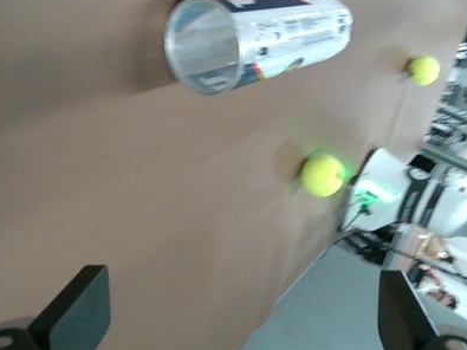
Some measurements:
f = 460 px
(1) Depth-wise, the ball at pixel x=323, y=173 or the can: which comes first?
Solution: can
(2) The can at pixel x=228, y=43 and the ball at pixel x=323, y=173: distance in centimeters? Round it.
Solution: 41
(3) The ball at pixel x=323, y=173 width in centimeters? Round it.
Solution: 7
